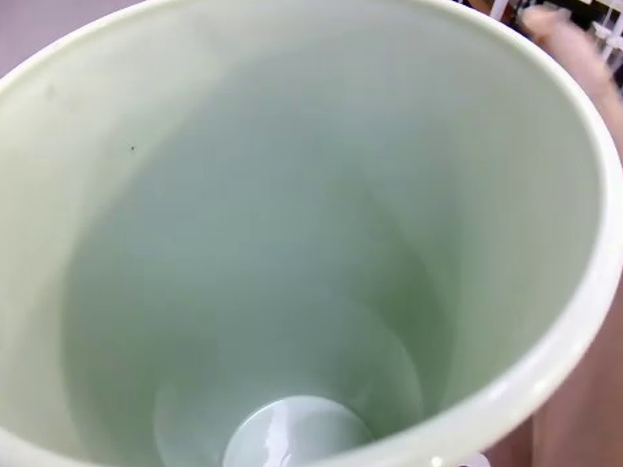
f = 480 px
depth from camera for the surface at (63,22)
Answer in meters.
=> Roughly 2.385 m.
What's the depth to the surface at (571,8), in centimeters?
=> Roughly 199.1 cm.
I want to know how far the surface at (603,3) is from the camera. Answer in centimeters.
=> Roughly 203.2 cm.
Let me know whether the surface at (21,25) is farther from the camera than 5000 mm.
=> No.
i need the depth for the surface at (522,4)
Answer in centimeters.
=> Roughly 220.3 cm.
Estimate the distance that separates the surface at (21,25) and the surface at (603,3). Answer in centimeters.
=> Roughly 334.9 cm.
